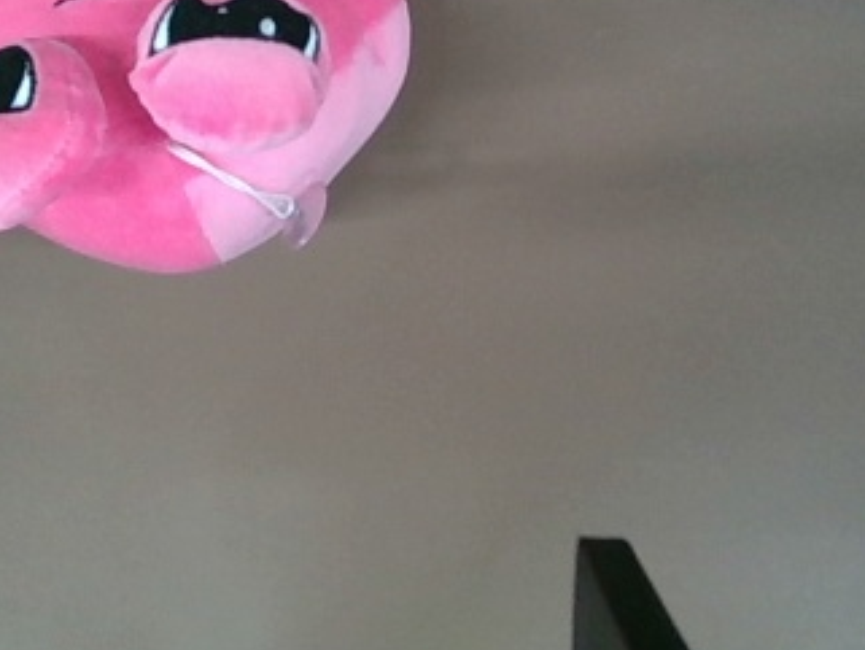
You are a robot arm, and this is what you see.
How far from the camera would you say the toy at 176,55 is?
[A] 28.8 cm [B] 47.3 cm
A

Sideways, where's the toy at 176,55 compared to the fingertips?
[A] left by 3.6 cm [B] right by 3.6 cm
A

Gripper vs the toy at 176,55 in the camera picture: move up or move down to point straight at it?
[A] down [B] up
B

